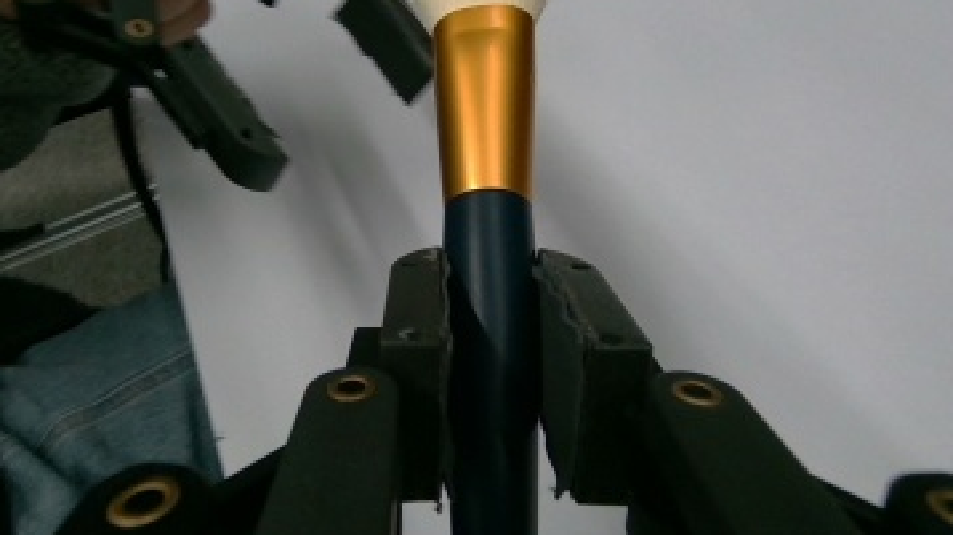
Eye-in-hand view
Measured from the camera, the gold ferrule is 9.7 centimetres away.
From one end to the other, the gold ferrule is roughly 3.1 centimetres.
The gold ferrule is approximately 1.6 centimetres in width.
